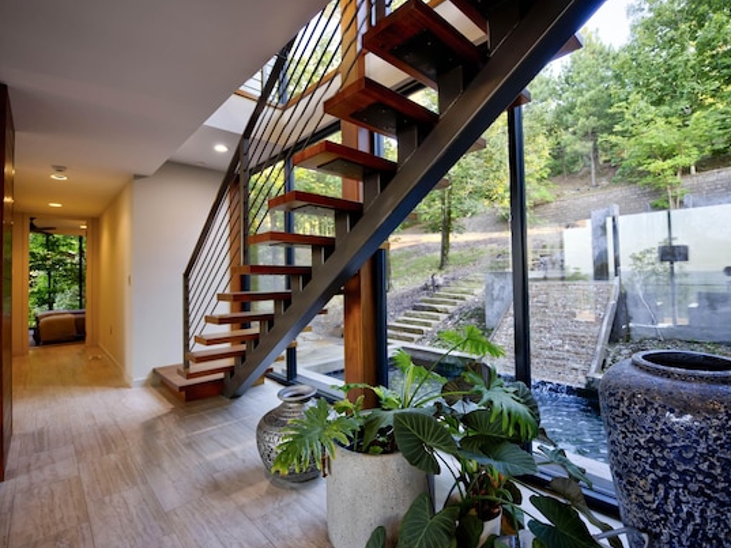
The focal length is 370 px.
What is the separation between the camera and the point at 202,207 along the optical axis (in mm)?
4462

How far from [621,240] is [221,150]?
3595 millimetres

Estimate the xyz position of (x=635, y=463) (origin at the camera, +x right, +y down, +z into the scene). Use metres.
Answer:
(0.76, 0.53, 1.02)

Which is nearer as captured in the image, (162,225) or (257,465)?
(257,465)

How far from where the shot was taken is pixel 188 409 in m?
3.23

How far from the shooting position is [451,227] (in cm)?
236

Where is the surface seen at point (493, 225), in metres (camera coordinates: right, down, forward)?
(0.74, -0.28, 2.09)

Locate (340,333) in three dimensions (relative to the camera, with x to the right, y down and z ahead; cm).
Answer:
(-20, 50, 314)

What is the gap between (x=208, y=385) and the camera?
3497 mm

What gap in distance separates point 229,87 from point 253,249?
203cm

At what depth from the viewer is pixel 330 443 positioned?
1393mm

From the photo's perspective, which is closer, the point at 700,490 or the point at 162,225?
the point at 700,490

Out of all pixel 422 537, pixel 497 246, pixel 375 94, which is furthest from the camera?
pixel 497 246

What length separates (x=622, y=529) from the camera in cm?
106

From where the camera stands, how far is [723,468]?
0.88 m

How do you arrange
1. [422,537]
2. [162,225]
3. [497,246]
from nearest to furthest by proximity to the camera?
[422,537] → [497,246] → [162,225]

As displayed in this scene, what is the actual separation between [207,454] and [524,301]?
2.16m

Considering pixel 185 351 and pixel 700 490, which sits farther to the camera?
pixel 185 351

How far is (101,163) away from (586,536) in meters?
4.50

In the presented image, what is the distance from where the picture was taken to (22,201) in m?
5.43

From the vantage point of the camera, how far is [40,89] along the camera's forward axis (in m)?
2.31

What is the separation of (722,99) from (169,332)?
4753 mm

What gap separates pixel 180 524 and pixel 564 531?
1645 millimetres
